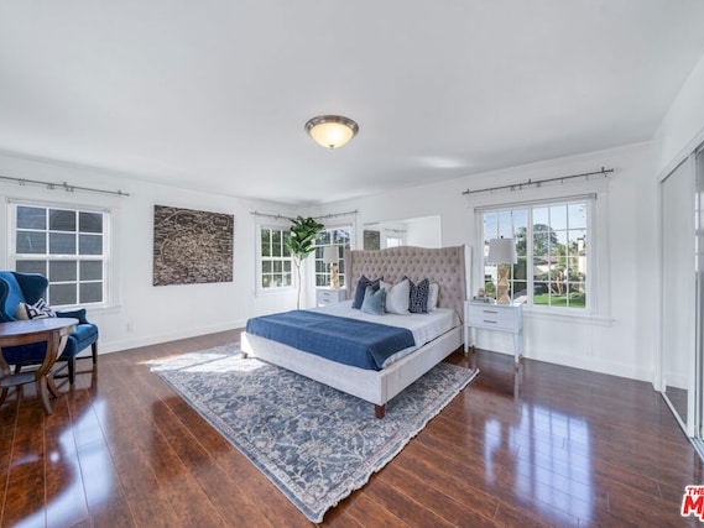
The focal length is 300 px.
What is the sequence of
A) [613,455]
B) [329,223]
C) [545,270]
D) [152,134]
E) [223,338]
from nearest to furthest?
1. [613,455]
2. [152,134]
3. [545,270]
4. [223,338]
5. [329,223]

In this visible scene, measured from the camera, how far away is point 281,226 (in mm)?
6311

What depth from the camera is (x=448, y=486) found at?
175cm

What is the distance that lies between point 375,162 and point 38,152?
12.6 ft

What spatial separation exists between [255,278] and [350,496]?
186 inches

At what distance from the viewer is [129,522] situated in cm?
148

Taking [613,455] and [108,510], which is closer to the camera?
[108,510]

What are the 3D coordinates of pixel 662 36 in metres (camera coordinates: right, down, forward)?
(1.74, -1.28, 1.74)

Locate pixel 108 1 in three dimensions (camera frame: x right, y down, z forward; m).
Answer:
(-1.16, -1.25, 1.42)

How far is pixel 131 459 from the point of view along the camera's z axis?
195 centimetres

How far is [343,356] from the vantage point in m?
2.68

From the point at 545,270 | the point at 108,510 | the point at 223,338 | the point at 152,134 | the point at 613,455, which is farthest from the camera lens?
the point at 223,338

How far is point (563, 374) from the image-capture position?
343 cm

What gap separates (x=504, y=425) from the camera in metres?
2.39

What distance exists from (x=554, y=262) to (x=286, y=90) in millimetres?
3637

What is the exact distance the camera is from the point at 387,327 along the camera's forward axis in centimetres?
316

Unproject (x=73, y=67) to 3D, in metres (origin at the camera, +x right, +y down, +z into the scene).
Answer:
(-1.77, -1.25, 1.88)

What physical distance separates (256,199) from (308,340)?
12.3ft

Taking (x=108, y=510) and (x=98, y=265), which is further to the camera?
(x=98, y=265)

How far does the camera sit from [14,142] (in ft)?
9.99

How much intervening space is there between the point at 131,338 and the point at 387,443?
4110mm

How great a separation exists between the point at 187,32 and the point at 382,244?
18.7ft

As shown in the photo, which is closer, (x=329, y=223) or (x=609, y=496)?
(x=609, y=496)
